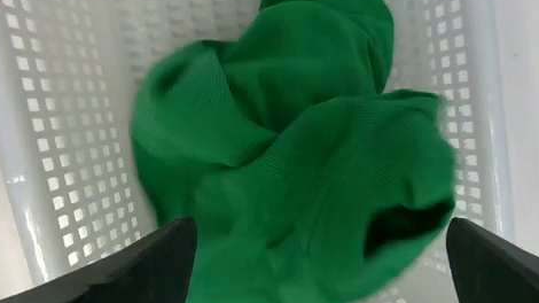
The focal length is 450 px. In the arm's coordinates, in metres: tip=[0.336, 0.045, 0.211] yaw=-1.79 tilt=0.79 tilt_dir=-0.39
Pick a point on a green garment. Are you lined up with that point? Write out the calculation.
Green garment: pixel (312, 178)
Going straight down, the gripper lands at: (289, 187)
Error right in the picture ~ 0.013 m
Error up in the picture ~ 0.006 m
Picture right, in the arm's axes = (cos(yaw), sin(yaw)) = (cos(-1.79), sin(-1.79)) = (-0.217, -0.976)
Picture up, in the arm's axes = (-sin(yaw), cos(yaw)) = (0.976, -0.217)
Move = error right * picture right + error up * picture up = 0.013 * (-0.217, -0.976) + 0.006 * (0.976, -0.217) = (0.003, -0.014) m
New position = tip + move = (0.336, 0.045) + (0.003, -0.014) = (0.339, 0.031) m
Distance to move = sqrt(0.003**2 + (-0.014)**2) = 0.014 m
Lined up (within 0.02 m)? 0.014 < 0.02, so yes
